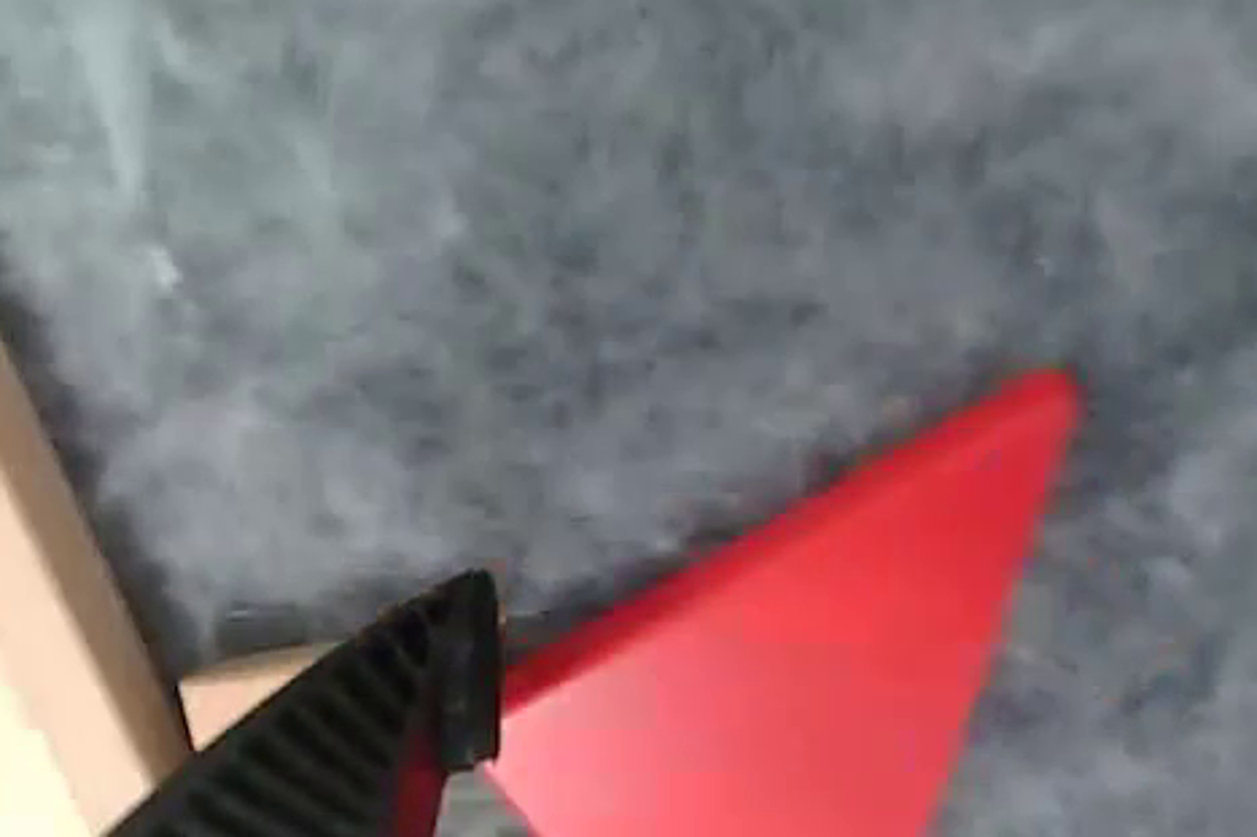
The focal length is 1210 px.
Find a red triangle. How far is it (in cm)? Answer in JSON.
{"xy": [787, 725], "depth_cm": 12.5}
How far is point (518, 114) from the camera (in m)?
0.11
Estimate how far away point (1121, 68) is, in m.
0.11
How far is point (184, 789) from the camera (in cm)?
9.1
